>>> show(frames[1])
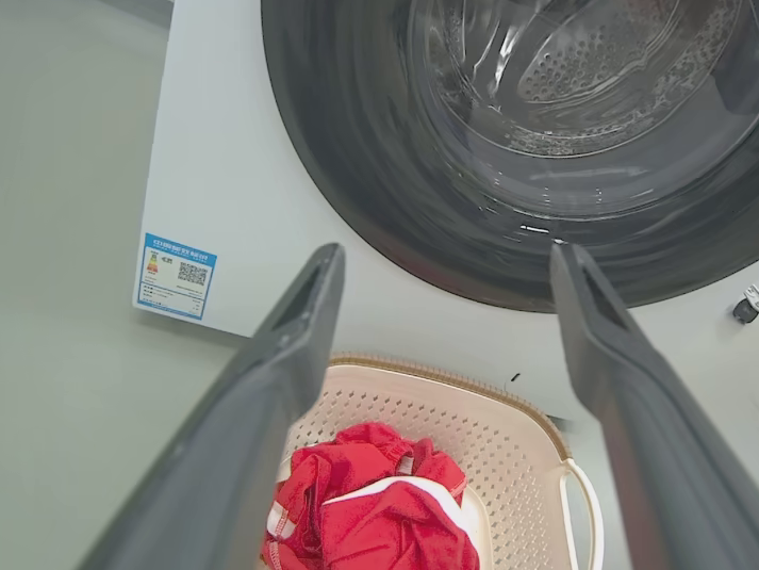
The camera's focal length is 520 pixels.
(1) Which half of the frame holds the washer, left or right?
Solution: Right
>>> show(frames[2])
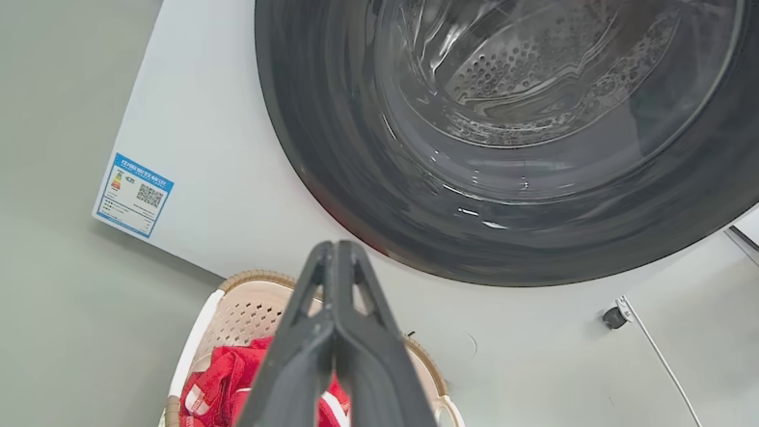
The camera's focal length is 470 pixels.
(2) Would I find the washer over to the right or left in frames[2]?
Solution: Right
